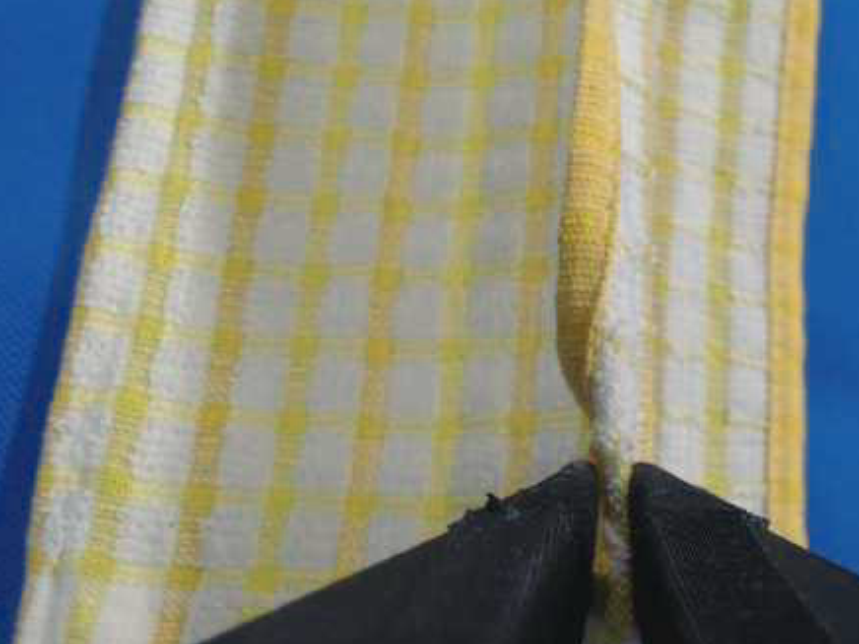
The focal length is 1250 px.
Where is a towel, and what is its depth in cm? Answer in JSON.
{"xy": [385, 288], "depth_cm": 22.7}
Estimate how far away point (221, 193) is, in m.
0.230
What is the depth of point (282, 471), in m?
0.216
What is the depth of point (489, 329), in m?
0.222
